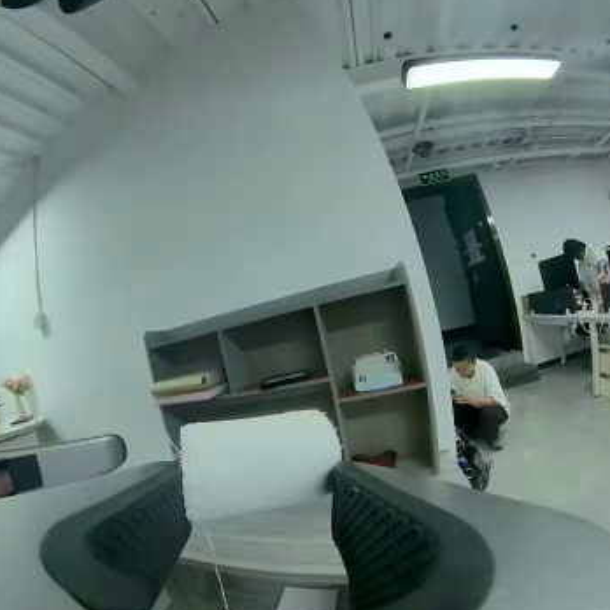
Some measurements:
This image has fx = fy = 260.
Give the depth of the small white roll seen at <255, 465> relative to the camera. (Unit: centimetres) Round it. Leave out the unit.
8
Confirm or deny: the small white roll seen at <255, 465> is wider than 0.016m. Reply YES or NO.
YES.
